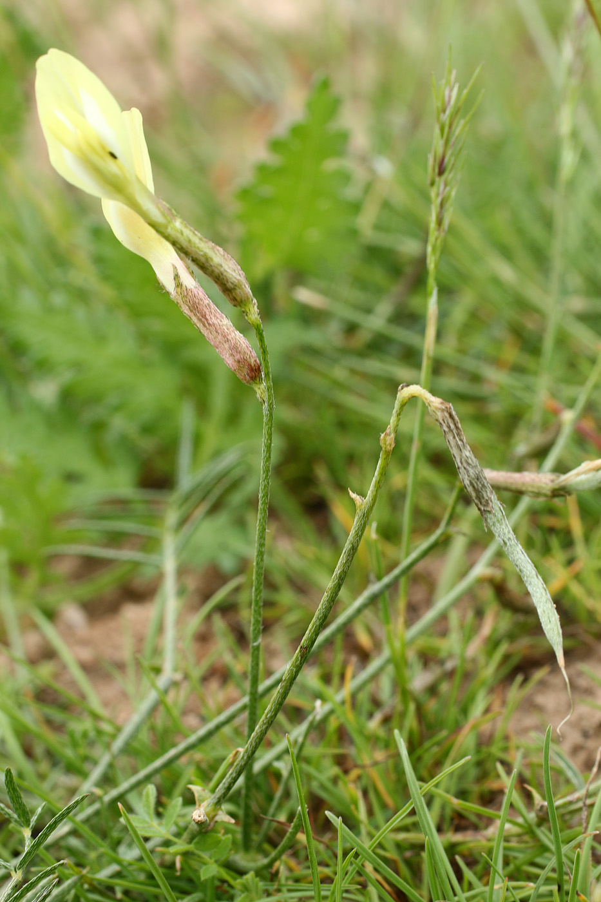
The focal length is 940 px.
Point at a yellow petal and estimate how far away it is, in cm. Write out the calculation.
Location: (84, 128)
Edges: (47, 52), (118, 198)
Size in the image = √((118 - 47)² + (198 - 52)²) = 162 px
True size ≈ 2.1 cm
Distance from the camera = focal length × true size / size in the image = 940 × 2.1 / 162 = 12.2 cm
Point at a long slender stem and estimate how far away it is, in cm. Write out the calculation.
Location: (435, 243)
Edges: (403, 631), (448, 58)
Size in the image = √((448 - 403)² + (631 - 58)²) = 575 px
True size ≈ 9.3 cm
Distance from the camera = focal length × true size / size in the image = 940 × 9.3 / 575 = 15.2 cm
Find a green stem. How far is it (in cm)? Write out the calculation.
Location: (259, 576)
Edges: (245, 847), (259, 320)
Size in the image = √((259 - 245)² + (847 - 320)²) = 527 px
True size ≈ 7.7 cm
Distance from the camera = focal length × true size / size in the image = 940 × 7.7 / 527 = 13.7 cm
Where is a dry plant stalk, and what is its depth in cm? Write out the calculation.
Location: (493, 515)
Edges: (418, 385), (569, 712)
Size in the image = √((569 - 418)² + (712 - 385)²) = 360 px
True size ≈ 4.8 cm
Distance from the camera = focal length × true size / size in the image = 940 × 4.8 / 360 = 12.5 cm
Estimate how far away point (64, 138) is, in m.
0.120
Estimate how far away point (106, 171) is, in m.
0.121
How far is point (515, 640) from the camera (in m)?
0.216
